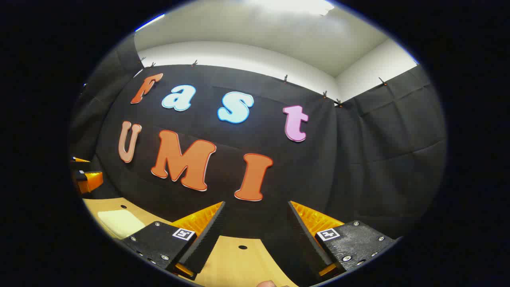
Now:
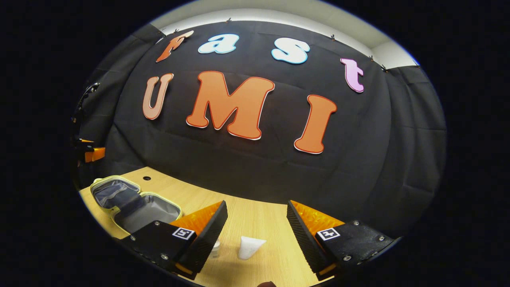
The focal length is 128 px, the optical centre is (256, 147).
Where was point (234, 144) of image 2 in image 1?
[187, 192]
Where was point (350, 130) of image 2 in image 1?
[288, 178]
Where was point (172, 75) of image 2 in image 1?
[140, 127]
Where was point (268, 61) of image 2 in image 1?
[214, 121]
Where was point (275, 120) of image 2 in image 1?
[216, 176]
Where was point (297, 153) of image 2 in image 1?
[239, 200]
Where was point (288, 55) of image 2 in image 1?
[231, 114]
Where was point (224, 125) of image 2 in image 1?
[178, 178]
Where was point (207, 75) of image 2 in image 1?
[165, 134]
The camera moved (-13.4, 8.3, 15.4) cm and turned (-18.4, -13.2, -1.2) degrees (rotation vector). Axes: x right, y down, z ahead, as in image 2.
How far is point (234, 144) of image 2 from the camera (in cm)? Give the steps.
Same point in image 1: (187, 192)
Lens distortion: too large to triangulate
Depth by eye ≈ 55.6 cm
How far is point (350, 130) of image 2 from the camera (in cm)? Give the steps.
Same point in image 1: (288, 178)
Lens distortion: too large to triangulate
Depth by eye ≈ 52.6 cm
